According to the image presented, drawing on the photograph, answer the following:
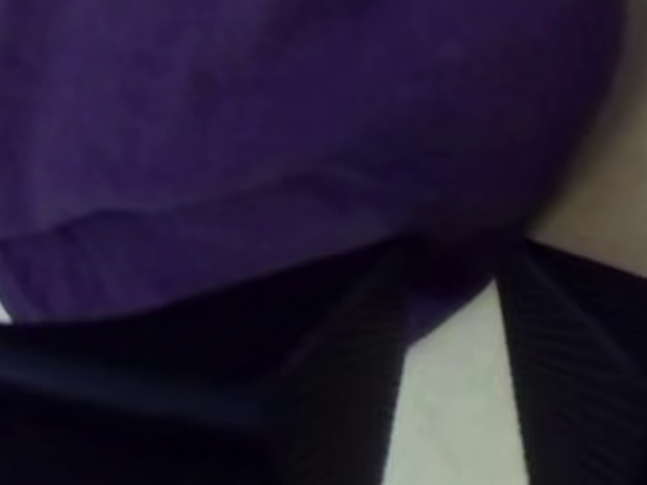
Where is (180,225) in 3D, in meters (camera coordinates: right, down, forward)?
(-0.033, -0.003, 0.148)

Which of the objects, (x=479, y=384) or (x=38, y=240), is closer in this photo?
(x=479, y=384)

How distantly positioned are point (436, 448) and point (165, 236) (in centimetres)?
8.0

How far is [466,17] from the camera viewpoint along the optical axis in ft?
0.29

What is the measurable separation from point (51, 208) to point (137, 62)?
6.5 cm

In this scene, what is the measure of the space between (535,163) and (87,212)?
0.12 metres

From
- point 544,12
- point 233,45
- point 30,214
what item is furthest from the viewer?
point 30,214

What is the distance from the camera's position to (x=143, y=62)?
12.9 centimetres

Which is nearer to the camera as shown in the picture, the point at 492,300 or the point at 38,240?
the point at 492,300

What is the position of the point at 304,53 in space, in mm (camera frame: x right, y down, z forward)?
(-4, -32, 108)

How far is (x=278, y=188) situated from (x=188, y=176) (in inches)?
0.86

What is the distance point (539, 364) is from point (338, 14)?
2.50 inches

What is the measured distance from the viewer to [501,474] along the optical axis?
142mm

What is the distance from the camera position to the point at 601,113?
0.09 m

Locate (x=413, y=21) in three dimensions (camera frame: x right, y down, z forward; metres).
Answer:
(0.014, -0.034, 0.095)

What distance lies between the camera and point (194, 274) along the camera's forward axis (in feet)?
0.50

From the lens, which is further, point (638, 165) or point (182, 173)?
point (182, 173)

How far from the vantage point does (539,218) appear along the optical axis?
103 mm

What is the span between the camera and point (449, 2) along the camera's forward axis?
90 millimetres

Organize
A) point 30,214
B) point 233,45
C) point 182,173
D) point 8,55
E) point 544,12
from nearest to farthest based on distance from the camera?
point 544,12
point 233,45
point 182,173
point 8,55
point 30,214

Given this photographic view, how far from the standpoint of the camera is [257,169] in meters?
0.12

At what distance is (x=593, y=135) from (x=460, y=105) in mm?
22

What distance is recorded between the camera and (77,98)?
0.481 ft
